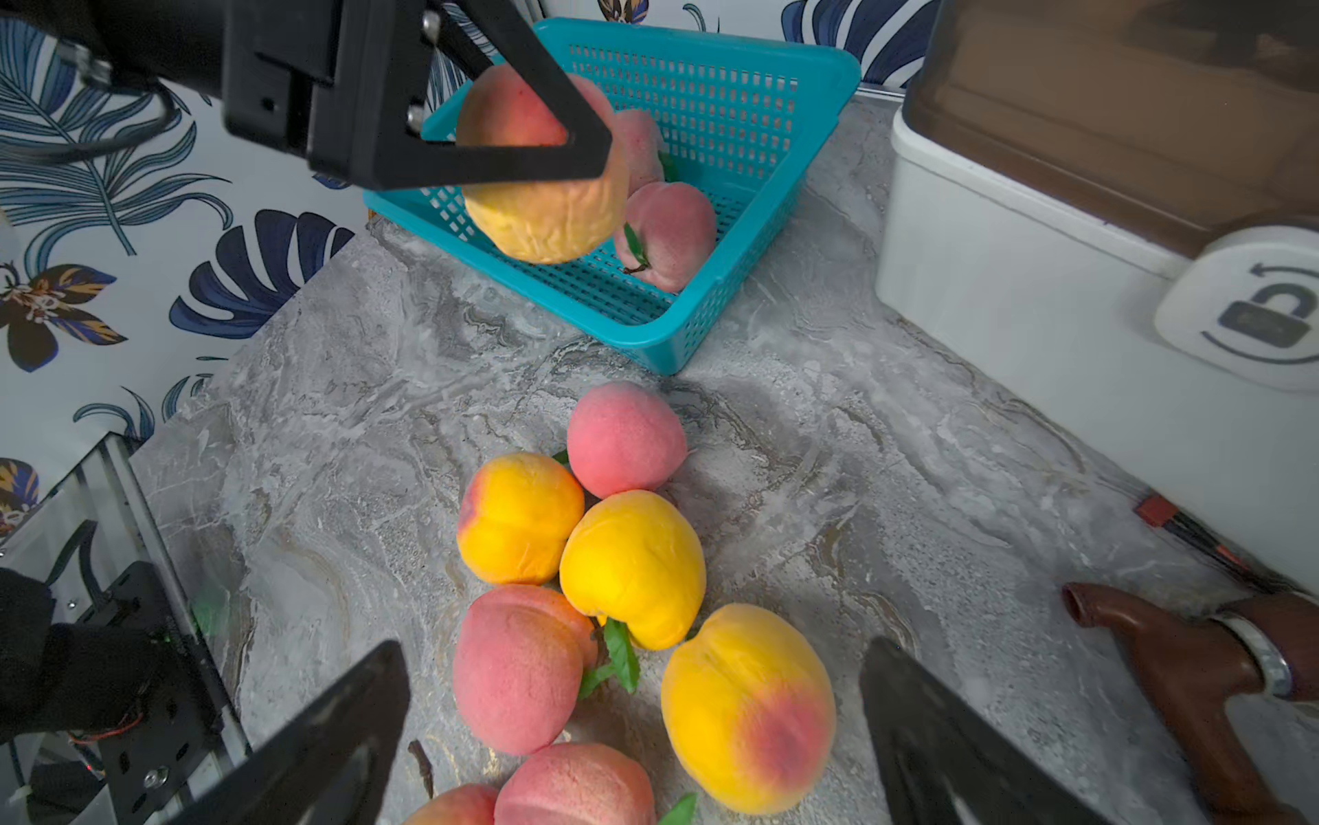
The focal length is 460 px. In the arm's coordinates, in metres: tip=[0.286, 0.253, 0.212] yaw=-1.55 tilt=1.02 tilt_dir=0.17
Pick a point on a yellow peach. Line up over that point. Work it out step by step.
Yellow peach: pixel (749, 707)
Spot straight below the gripper: (709, 685)
Gap right in the picture ≈ 0.017 m
Gap up in the picture ≈ -0.007 m
Picture right, in the arm's axes = (cos(yaw), sin(yaw)) = (cos(-1.55), sin(-1.55)) = (0.021, -1.000)
Picture up, in the arm's axes = (-sin(yaw), cos(yaw)) = (1.000, 0.021)
Move = gap right × picture right + gap up × picture up = 0.017 × (0.021, -1.000) + (-0.007) × (1.000, 0.021) = (-0.007, -0.017) m
Goal = tip + move = (0.286, 0.253) + (-0.007, -0.017) = (0.279, 0.236) m
Length of the move = √((-0.007)² + (-0.017)²) = 0.018 m
Lined up before moving (within 0.02 m)? 0.018 < 0.02, so yes
